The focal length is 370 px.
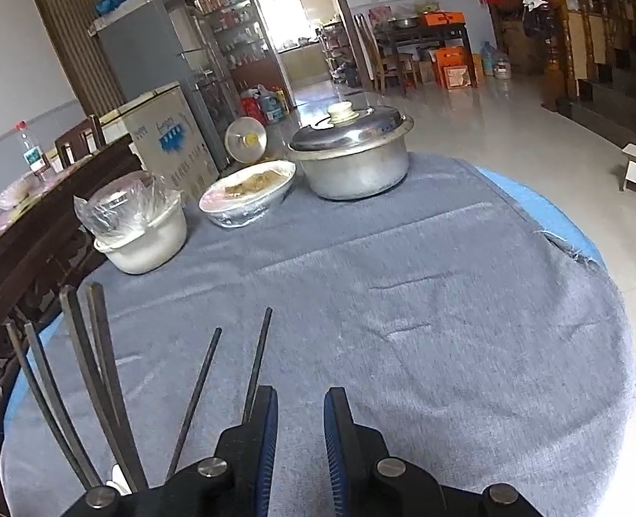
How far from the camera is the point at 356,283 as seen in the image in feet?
1.372

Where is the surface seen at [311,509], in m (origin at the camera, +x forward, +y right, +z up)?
(0.222, -0.002, -0.180)

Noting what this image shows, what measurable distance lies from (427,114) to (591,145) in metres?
1.451

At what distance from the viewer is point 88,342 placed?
11.9 cm

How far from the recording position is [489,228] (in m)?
0.434

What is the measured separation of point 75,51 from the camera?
2011mm

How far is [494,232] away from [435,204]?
0.365ft

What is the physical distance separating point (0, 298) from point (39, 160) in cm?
61.6

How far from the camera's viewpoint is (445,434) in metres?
0.244

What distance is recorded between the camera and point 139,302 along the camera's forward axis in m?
0.520

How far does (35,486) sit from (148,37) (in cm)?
307.8

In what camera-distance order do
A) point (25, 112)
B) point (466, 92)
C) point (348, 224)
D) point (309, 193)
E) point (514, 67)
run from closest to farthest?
point (348, 224)
point (309, 193)
point (25, 112)
point (466, 92)
point (514, 67)

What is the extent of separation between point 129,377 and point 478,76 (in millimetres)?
4586

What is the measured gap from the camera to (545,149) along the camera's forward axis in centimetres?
191.8

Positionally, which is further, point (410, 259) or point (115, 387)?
point (410, 259)

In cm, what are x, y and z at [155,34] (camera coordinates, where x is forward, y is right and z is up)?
(232.5, -123.6, 182.8)

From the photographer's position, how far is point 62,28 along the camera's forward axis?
6.071 feet

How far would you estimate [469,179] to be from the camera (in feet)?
1.802

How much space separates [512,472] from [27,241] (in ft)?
2.625

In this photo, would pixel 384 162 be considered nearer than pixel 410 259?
No

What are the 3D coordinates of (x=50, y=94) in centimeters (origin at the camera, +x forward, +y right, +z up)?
(175.4, -169.4, 113.4)

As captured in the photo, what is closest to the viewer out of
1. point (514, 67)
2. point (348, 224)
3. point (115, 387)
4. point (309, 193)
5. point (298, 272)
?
point (115, 387)

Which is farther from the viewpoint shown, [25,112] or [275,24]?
[275,24]
